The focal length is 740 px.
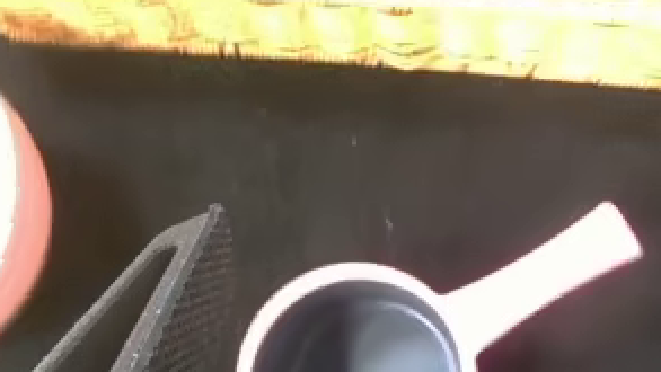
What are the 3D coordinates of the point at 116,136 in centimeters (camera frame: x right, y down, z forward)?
(-9.9, -2.2, 37.2)

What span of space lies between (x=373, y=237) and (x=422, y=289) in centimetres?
6.8

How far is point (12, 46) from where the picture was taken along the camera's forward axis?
39.6 centimetres

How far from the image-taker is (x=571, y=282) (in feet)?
0.844

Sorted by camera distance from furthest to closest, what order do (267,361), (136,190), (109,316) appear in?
(136,190)
(267,361)
(109,316)

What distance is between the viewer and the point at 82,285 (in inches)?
14.01

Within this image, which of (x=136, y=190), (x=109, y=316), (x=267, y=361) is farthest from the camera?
(x=136, y=190)

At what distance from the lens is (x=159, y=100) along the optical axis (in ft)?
1.223

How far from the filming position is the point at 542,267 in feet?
0.852

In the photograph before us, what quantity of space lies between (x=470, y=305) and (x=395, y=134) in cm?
10.7

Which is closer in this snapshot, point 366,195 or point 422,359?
point 422,359

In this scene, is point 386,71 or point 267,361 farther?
point 386,71

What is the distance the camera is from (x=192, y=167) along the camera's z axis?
0.360m

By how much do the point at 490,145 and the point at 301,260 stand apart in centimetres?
10.1

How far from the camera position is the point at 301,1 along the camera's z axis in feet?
0.982

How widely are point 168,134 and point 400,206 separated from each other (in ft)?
0.383

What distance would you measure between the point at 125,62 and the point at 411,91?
0.140m

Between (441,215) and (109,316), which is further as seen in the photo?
(441,215)

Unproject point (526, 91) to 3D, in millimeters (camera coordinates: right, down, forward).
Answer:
(91, -44, 337)

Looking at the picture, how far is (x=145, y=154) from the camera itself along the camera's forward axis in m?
0.367

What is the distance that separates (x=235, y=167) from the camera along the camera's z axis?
14.02 inches

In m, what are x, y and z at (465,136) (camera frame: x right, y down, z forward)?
(0.063, -0.023, 0.337)

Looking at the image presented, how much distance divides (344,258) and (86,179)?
12.9 centimetres
